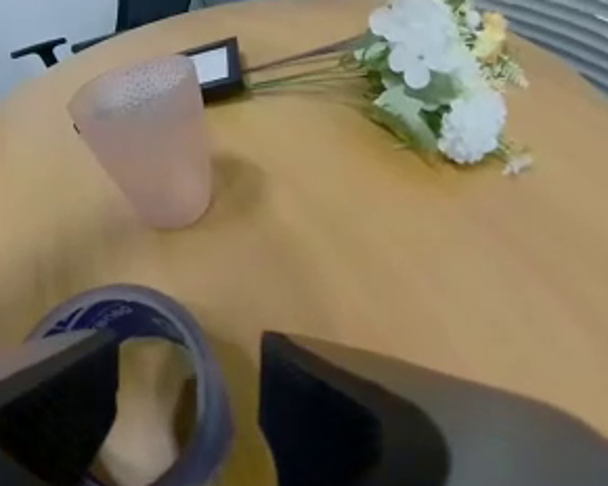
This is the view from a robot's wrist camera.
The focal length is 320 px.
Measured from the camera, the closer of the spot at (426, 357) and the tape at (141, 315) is the tape at (141, 315).
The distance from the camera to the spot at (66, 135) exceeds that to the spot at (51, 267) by 110 millimetres.
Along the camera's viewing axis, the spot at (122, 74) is 152 millimetres out.
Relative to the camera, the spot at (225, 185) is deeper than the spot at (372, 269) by 40 millimetres.
